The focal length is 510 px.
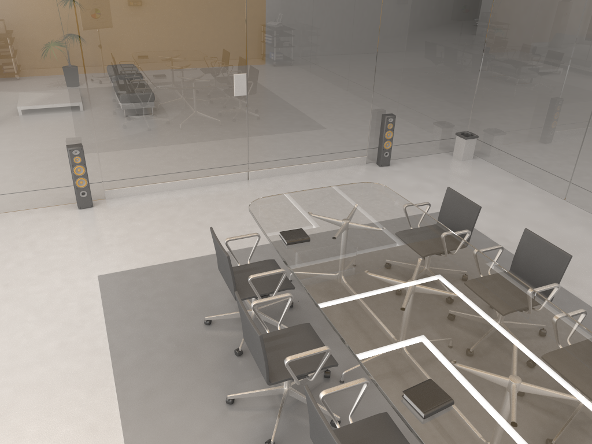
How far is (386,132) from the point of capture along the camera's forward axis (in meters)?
6.81

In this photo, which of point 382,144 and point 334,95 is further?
point 382,144

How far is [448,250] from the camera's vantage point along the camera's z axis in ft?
12.1

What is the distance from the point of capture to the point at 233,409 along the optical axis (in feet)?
10.7

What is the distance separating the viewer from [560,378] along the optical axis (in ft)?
8.52

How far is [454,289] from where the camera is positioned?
10.7 feet

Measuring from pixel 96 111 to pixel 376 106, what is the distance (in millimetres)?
3457

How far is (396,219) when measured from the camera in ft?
13.4

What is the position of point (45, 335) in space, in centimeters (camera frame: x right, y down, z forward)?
(-187, 84, 382)

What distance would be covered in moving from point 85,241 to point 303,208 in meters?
2.29

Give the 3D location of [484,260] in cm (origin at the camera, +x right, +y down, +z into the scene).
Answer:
(132, 27, 357)

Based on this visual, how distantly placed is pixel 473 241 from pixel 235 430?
10.7ft

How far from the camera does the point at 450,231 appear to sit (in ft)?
12.9

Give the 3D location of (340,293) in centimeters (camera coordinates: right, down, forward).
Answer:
(27, 45, 317)

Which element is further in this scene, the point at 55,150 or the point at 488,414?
the point at 55,150

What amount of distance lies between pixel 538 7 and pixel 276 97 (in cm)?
332

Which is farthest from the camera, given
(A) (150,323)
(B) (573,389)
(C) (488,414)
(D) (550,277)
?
(A) (150,323)

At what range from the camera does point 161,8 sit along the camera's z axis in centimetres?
519

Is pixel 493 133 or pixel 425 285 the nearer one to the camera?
pixel 425 285

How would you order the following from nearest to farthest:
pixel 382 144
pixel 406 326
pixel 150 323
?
1. pixel 406 326
2. pixel 150 323
3. pixel 382 144

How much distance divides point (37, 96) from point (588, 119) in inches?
233

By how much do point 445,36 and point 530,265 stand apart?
13.1 feet

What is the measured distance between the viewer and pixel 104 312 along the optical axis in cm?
407
